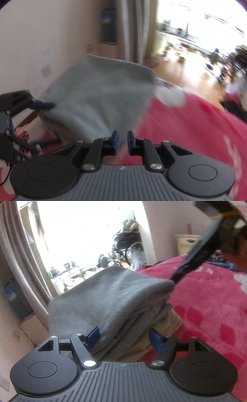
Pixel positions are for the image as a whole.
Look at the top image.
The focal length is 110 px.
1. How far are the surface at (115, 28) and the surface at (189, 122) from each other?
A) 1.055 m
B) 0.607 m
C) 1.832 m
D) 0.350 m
A
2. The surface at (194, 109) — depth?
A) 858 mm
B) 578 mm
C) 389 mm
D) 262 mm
D
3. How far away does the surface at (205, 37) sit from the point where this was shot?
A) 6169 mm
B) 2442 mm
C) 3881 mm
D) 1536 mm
D
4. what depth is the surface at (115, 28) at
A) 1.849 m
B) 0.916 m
B
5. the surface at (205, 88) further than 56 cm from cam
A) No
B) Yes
B
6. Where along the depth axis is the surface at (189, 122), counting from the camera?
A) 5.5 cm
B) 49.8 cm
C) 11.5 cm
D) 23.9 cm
D
